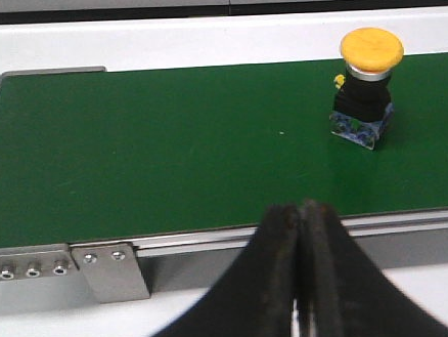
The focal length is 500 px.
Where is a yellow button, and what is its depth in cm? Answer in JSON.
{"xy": [370, 48], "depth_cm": 29.7}
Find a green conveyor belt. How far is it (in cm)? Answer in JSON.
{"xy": [104, 155], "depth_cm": 33.2}
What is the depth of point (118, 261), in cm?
29.7
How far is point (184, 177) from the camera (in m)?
0.32
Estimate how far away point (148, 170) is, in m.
0.32
